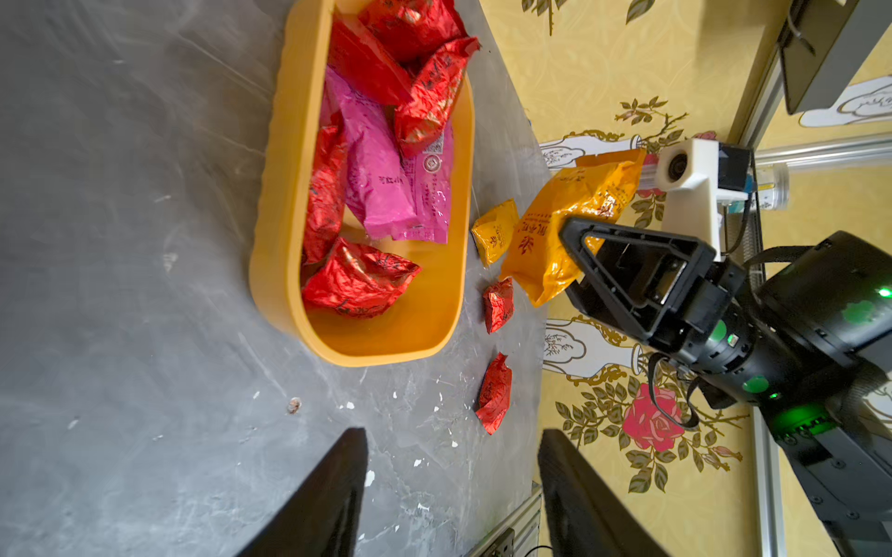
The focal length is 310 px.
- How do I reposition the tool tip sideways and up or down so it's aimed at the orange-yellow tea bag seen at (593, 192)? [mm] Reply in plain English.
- Before approaching the orange-yellow tea bag seen at (593, 192), the arm must first move 95 millimeters right and 39 millimeters up.
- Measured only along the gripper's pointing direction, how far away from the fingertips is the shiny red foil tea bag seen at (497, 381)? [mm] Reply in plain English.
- The approach-axis offset between the TCP and the shiny red foil tea bag seen at (497, 381) is 279 millimeters.
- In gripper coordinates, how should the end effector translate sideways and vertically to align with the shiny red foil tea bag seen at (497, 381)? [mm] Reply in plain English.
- The sideways and vertical offset from the gripper's axis to the shiny red foil tea bag seen at (497, 381) is 74 millimeters right and 258 millimeters down.
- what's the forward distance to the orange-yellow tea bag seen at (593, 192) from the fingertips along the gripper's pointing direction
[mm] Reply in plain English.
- The forward offset of the orange-yellow tea bag seen at (593, 192) from the gripper's fingertips along the gripper's pointing direction is 141 millimeters.
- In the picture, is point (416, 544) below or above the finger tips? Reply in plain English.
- Point (416, 544) appears below the finger tips in the picture.
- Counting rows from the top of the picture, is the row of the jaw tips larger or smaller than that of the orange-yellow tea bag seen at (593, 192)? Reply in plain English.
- The row number is larger for the jaw tips.
